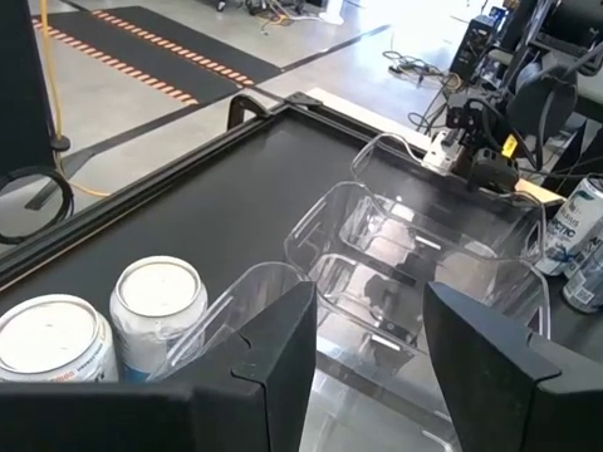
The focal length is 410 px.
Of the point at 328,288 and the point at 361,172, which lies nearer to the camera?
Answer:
point at 328,288
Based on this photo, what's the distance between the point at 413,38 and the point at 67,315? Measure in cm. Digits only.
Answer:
508.8
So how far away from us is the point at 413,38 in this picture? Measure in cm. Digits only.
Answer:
460.5
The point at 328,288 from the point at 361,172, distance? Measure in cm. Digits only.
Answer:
28.3
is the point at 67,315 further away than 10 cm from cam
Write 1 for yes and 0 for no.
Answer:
1
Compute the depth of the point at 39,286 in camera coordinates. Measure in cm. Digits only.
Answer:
41.8
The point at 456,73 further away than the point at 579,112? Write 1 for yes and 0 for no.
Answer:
1
